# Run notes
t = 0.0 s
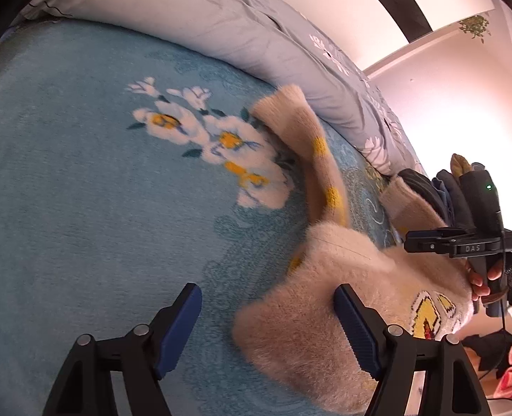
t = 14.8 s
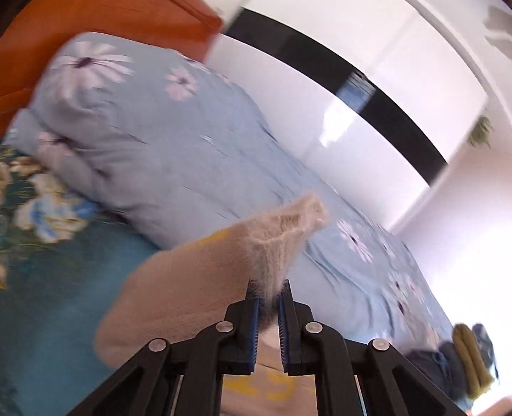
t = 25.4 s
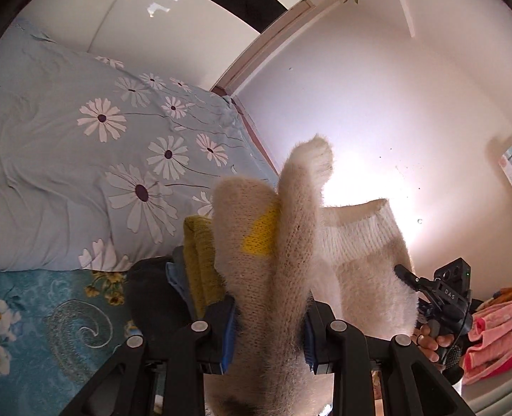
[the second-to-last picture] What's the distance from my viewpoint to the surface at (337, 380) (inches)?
1.7 in
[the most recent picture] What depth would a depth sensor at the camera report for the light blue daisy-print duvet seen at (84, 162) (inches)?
16.3 in
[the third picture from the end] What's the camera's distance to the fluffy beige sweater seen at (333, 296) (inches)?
4.8 in
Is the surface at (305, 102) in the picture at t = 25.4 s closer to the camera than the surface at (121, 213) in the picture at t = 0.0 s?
no
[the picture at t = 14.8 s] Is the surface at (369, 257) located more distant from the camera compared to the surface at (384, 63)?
no
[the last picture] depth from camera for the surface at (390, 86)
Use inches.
56.2 in
